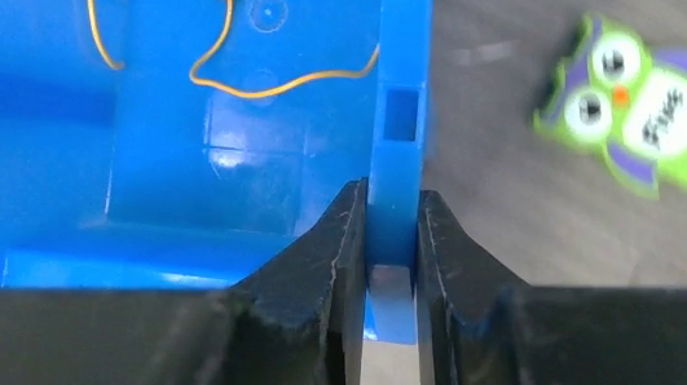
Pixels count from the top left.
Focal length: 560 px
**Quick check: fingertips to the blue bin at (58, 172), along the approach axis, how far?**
1.6 inches.

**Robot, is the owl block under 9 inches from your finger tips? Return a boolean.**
True

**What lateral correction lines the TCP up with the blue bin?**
Left: 5.0 inches.

